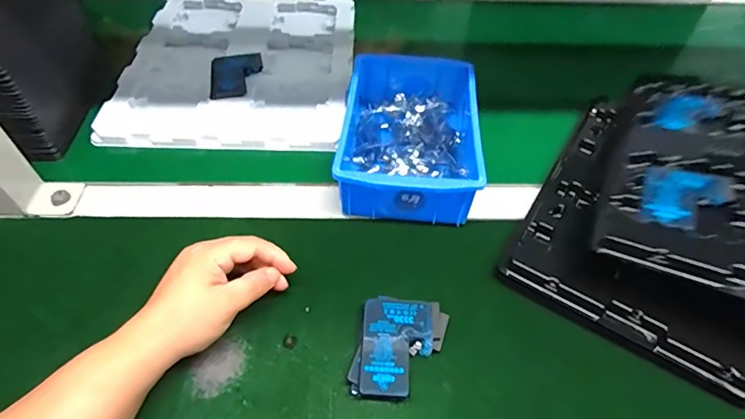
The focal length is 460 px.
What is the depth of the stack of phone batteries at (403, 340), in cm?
35.1
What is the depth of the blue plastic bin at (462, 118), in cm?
46.8
